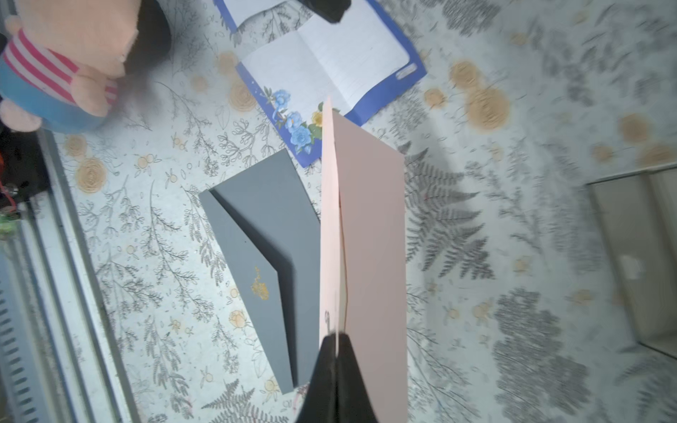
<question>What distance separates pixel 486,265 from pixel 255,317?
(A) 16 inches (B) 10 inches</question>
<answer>B</answer>
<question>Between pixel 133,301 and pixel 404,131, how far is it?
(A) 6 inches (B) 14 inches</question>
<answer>B</answer>
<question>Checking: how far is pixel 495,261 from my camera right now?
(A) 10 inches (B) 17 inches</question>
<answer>A</answer>
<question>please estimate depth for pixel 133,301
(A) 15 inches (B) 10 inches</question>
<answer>B</answer>
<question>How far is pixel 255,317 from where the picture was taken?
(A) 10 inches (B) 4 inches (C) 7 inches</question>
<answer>A</answer>
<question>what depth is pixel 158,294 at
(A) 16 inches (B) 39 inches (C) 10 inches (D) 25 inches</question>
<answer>C</answer>
